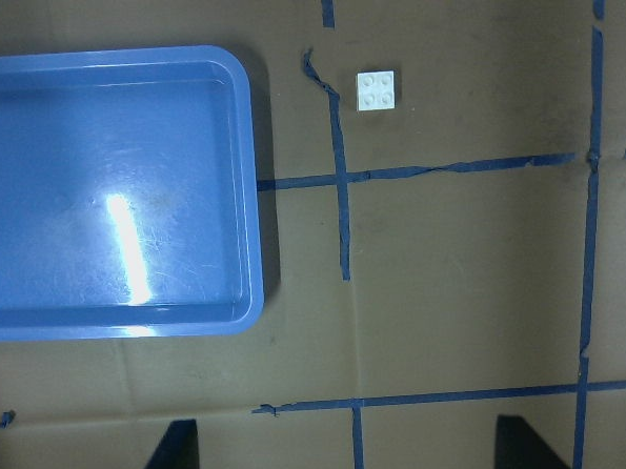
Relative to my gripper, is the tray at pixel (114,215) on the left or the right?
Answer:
left
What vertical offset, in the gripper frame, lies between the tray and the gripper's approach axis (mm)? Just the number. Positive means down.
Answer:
-58
